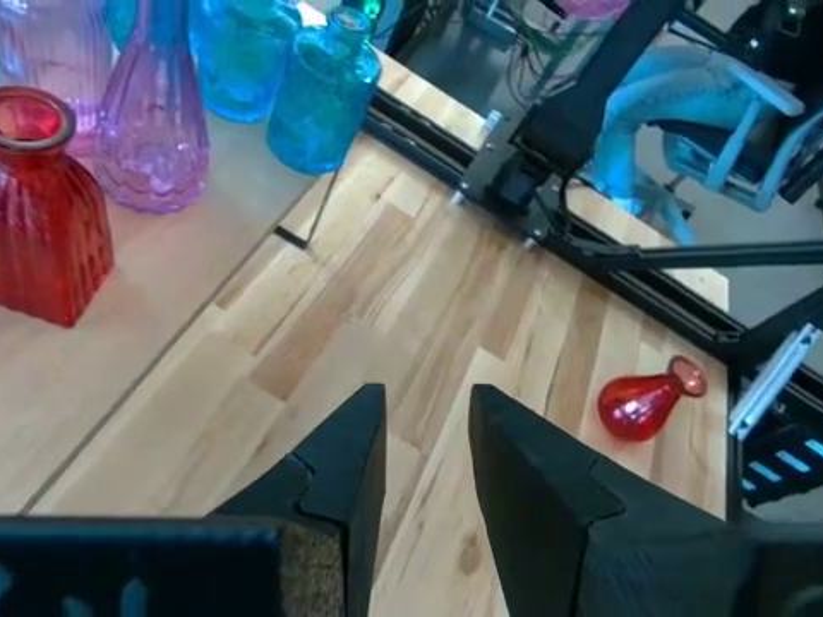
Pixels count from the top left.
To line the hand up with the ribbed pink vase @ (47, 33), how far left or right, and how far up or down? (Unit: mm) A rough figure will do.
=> 190 to the left / 95 up
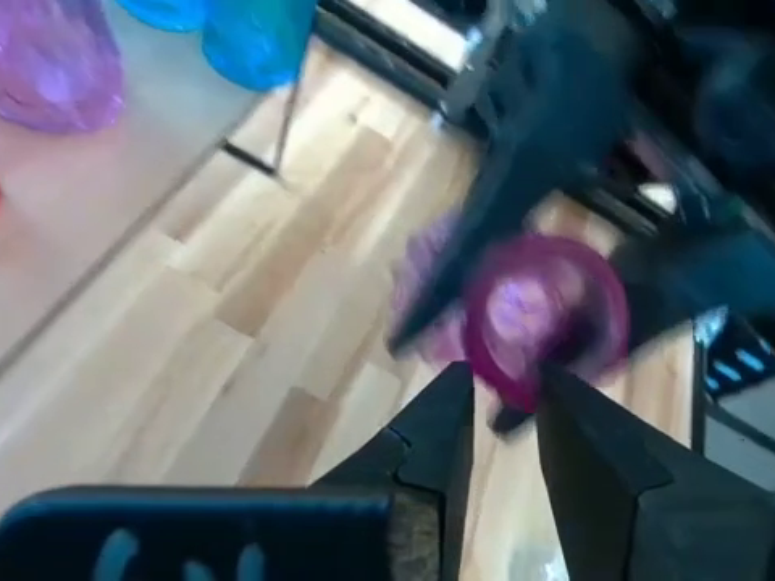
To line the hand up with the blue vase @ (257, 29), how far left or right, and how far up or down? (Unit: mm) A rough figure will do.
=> 141 to the left / 101 up
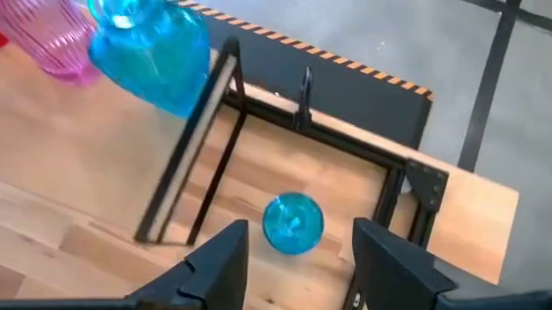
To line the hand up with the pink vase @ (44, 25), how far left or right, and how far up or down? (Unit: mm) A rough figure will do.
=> 189 to the left / 80 up
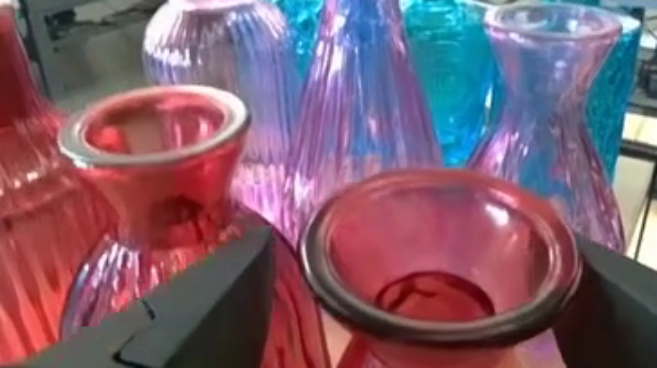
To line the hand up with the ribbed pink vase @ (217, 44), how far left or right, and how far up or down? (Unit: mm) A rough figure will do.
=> 64 to the left / 19 up
